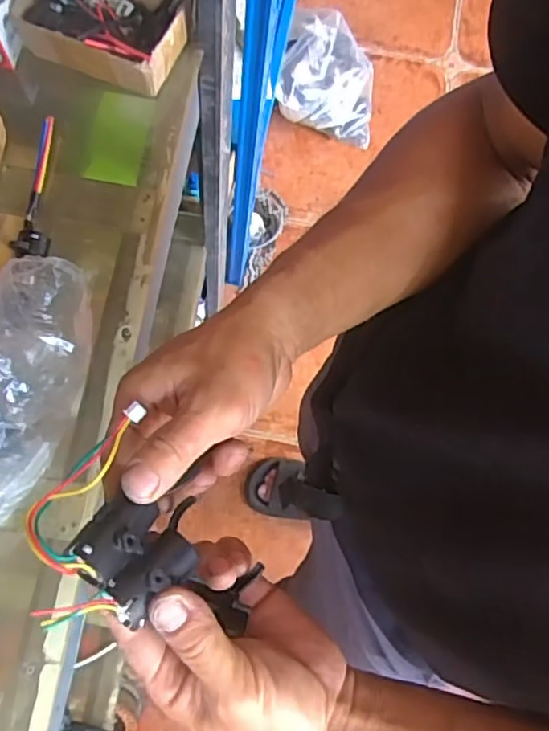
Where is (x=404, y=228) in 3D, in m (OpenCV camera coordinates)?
(0.073, -0.078, 0.358)

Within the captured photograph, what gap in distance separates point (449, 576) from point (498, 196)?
0.22 meters

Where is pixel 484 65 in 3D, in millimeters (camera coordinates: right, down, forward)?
(485, -700, 1473)

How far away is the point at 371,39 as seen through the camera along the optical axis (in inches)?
57.08

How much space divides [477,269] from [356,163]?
3.859 ft

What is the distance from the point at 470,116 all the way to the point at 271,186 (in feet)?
3.45

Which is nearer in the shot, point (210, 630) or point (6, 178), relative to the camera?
point (210, 630)

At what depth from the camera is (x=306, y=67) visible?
1238 mm

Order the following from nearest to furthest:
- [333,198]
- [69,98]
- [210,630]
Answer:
[210,630], [69,98], [333,198]

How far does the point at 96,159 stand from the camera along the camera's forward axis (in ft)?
2.71

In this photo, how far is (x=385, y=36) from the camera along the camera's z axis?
4.805 ft

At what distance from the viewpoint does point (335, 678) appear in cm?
32.0

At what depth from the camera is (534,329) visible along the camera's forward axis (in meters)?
0.26

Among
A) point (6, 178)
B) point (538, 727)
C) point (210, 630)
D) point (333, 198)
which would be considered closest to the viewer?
point (210, 630)

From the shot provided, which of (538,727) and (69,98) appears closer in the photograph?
(538,727)

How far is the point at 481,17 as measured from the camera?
1.50 m

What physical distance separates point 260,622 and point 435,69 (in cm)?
144.3

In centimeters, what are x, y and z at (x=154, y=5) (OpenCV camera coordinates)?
(-10.6, -31.7, 53.2)

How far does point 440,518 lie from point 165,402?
6.23 inches

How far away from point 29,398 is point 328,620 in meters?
0.41

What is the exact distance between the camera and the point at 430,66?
1.46 metres

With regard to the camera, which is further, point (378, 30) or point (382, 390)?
point (378, 30)

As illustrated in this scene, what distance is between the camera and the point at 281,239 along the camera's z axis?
1.35 meters
